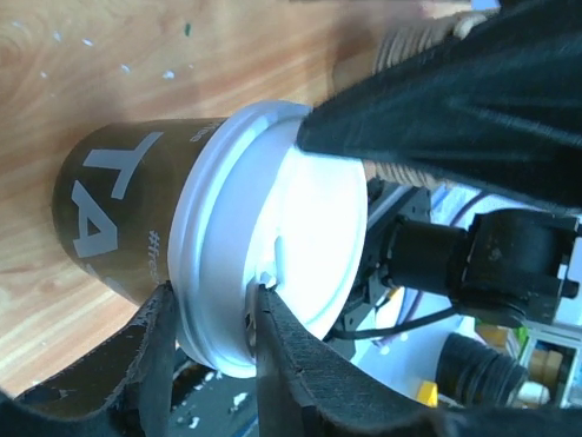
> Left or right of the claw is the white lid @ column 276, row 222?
right
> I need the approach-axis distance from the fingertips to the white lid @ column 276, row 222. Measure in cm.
1.2 cm
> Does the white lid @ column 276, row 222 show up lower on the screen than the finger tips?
no
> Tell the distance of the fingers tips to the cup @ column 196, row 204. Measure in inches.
1.2 in
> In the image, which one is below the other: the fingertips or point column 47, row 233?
the fingertips
